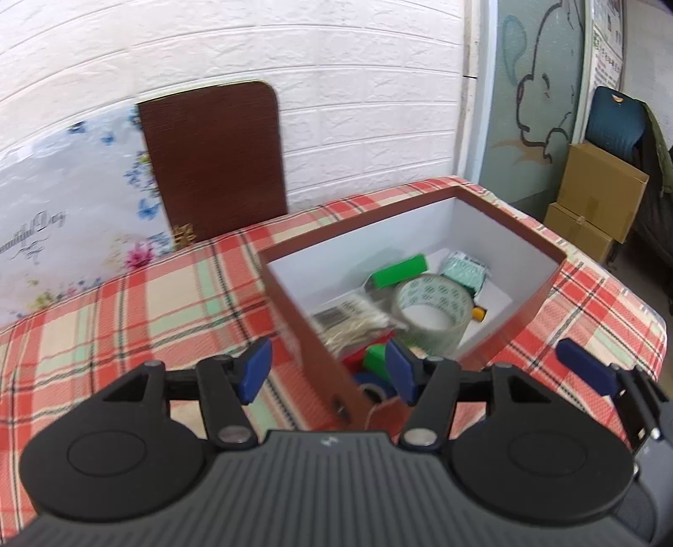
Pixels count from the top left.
The green box @ x=400, y=272 has a depth from the camera of 317 mm.
The camera sees the brown storage box @ x=543, y=248 at a depth of 286 mm.
Measured from the camera, the closer of the point at x=479, y=161 and the point at x=234, y=230 is the point at x=234, y=230.
Looking through the camera, the point at x=432, y=363 is about 97 mm away.
In this image, the depth of the point at x=290, y=274 is roughly 305 mm.
The image puts the point at x=188, y=89 at a depth of 356 mm.
Of the two, the point at x=319, y=52 and the point at x=258, y=22, the one nearest the camera is the point at x=258, y=22.
